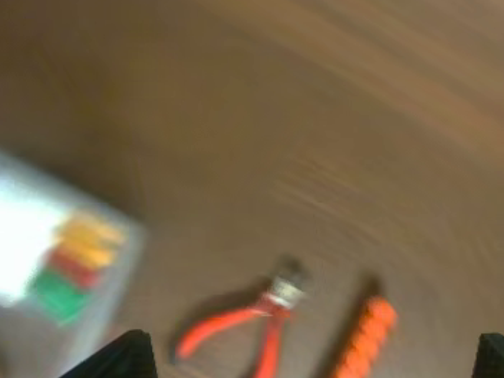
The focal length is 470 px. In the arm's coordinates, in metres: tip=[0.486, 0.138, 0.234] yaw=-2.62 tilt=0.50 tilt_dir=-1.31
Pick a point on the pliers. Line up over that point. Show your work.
Pliers: at (276, 302)
Going straight down, the gripper lands at: (261, 250)
Gap right in the picture ~ 0.011 m
Gap up in the picture ~ -0.036 m
Picture right, in the arm's axes = (cos(yaw), sin(yaw)) = (cos(-2.62), sin(-2.62)) = (-0.867, -0.498)
Picture up, in the arm's axes = (-sin(yaw), cos(yaw)) = (0.498, -0.867)
Move = gap right * picture right + gap up * picture up = 0.011 * (-0.867, -0.498) + (-0.036) * (0.498, -0.867) = (-0.027, 0.026) m
Target = tip + move = (0.486, 0.138) + (-0.027, 0.026) = (0.459, 0.164) m
Distance to move = sqrt((-0.027)**2 + 0.026**2) = 0.037 m
Lined up to begin with (within 0.02 m)? 0.037 >= 0.02, so no
